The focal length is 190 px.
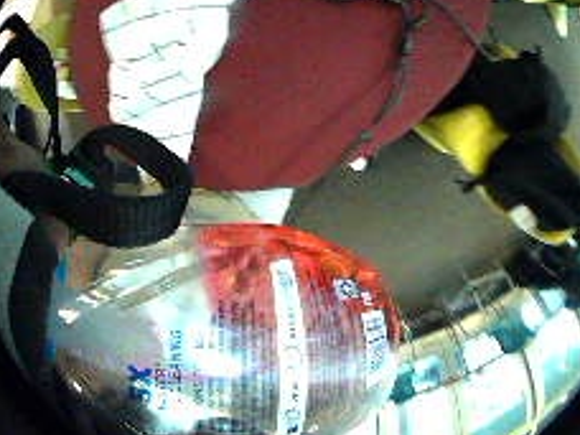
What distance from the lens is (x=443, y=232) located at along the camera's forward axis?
1.25m

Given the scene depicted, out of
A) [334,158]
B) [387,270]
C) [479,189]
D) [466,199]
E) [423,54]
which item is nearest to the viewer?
[423,54]

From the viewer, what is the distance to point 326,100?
8.21 inches

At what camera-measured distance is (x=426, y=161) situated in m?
0.96

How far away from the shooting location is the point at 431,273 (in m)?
1.54

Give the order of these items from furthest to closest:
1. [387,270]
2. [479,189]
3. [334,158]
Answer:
[387,270], [479,189], [334,158]

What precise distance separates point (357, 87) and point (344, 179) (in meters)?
0.96

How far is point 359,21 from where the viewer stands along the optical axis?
0.14 metres

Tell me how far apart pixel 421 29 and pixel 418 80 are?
6.9 cm

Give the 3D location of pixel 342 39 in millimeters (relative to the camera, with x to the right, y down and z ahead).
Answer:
(58, -202, 154)

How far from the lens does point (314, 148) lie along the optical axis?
0.873 feet

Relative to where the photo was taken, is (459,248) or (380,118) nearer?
(380,118)

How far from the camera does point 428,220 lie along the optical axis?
1.20 metres

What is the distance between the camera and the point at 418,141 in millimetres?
896

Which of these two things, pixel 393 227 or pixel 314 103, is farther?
pixel 393 227

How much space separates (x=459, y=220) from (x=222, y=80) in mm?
1696

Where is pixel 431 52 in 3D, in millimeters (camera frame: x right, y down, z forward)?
(179, -200, 142)

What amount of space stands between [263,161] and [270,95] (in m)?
0.10

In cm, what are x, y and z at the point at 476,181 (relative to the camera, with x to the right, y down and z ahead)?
(70.0, -9.3, 51.5)

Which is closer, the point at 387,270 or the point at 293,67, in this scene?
the point at 293,67

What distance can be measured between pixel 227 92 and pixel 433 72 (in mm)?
277

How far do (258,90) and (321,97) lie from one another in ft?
0.27

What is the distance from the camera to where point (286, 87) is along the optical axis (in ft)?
0.65
